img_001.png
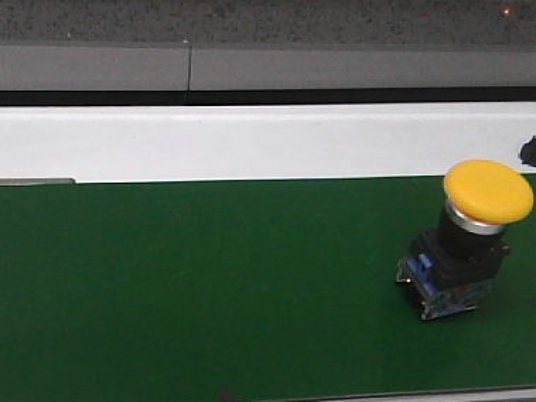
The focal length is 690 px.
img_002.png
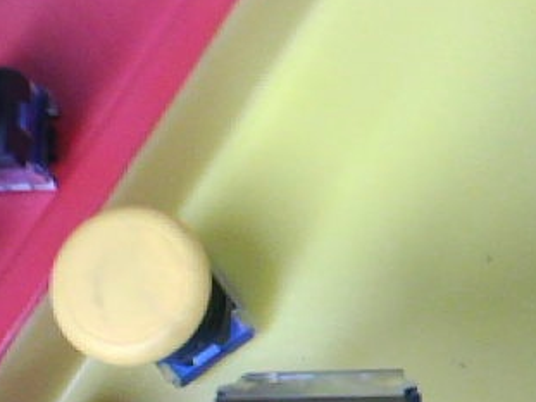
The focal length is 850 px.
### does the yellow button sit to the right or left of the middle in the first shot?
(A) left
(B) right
(B)

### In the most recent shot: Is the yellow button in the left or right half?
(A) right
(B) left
(B)

